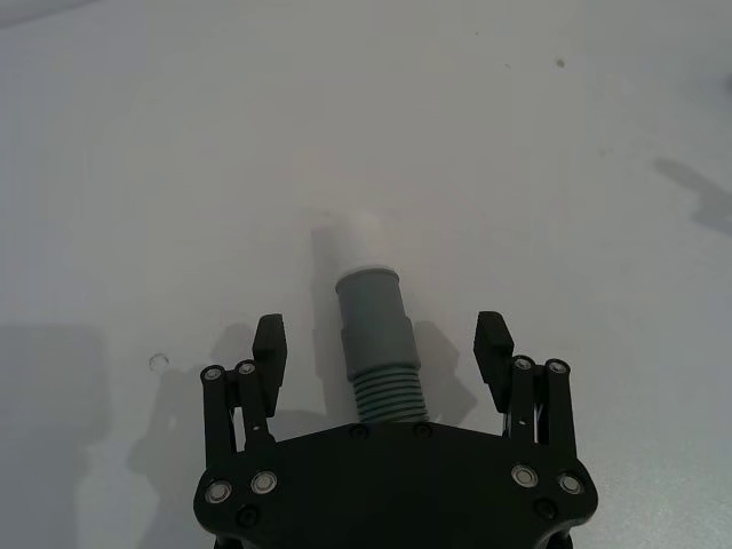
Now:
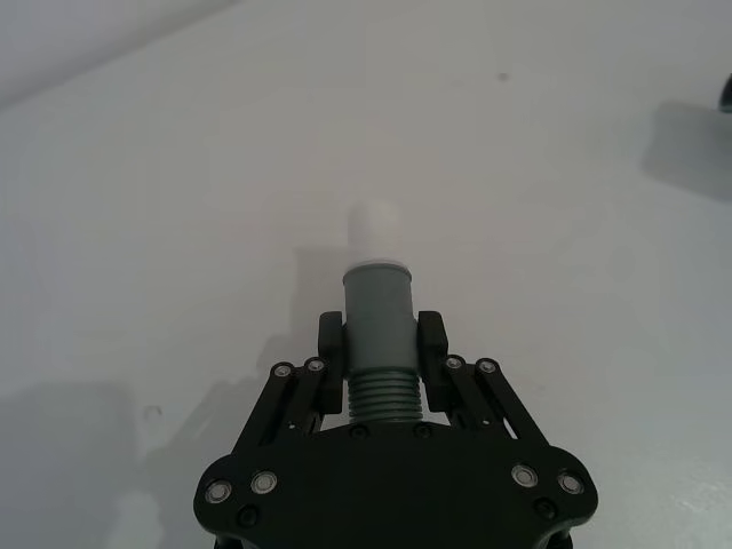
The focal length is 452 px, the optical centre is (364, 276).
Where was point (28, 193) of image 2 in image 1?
[62, 152]
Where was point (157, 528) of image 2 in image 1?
[169, 492]
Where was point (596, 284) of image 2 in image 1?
[618, 293]
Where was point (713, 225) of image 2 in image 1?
out of view
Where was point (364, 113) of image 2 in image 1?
[402, 105]
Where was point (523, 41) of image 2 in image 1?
[563, 50]
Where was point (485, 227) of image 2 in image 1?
[514, 227]
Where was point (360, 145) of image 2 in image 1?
[396, 136]
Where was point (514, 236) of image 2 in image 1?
[541, 239]
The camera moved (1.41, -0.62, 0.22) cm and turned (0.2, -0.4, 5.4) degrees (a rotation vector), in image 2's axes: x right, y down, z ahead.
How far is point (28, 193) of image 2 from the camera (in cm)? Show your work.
Match in image 1: (62, 152)
Lens distortion: small
With the camera's turn undone = (62, 152) rotated by (-0.2, 0.4, -5.4) degrees = (57, 183)
Parallax in x = 57 - 28 = 29 px
Pixels from centre = 57 - 364 = -307 px
Depth = (focal length × move right - pixels from centre × move ahead) / parallax = (452 × 1.41 - (-307) × 0.22) / 29 = (637.32 - (-67.54)) / 29 = 704.86 / 29 = 24.3 cm
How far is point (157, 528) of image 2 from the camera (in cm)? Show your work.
Match in image 1: (169, 492)
Lens distortion: small
With the camera's turn undone = (169, 492) rotated by (-0.2, 0.4, -5.4) degrees = (194, 511)
Parallax in x = 194 - 157 = 37 px
Pixels from centre = 194 - 364 = -170 px
Depth = (focal length × move right - pixels from centre × move ahead) / parallax = (452 × 1.41 - (-170) × 0.22) / 37 = (637.32 - (-37.4)) / 37 = 674.72 / 37 = 18.2 cm
